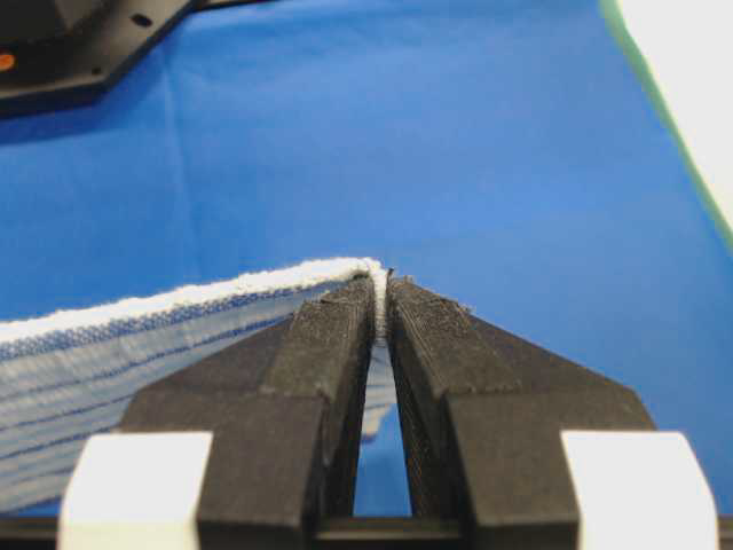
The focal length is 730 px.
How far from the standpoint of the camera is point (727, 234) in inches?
13.68

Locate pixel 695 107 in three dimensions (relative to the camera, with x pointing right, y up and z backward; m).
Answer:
(0.181, 0.087, -0.384)

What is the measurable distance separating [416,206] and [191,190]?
11.1 cm

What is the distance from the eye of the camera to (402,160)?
36.9 cm

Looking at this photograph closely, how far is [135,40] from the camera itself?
1.265 ft

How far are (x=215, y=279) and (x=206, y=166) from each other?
65mm

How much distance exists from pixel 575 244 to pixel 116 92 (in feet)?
0.825

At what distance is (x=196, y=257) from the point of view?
344 mm

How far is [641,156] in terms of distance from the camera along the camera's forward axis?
14.55 inches

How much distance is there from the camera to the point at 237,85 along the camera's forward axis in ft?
1.291

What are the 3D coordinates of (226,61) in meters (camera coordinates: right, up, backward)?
(-0.070, 0.115, -0.401)

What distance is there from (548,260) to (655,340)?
0.059 m

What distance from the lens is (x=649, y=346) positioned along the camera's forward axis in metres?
0.320

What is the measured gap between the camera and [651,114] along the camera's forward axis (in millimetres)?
382
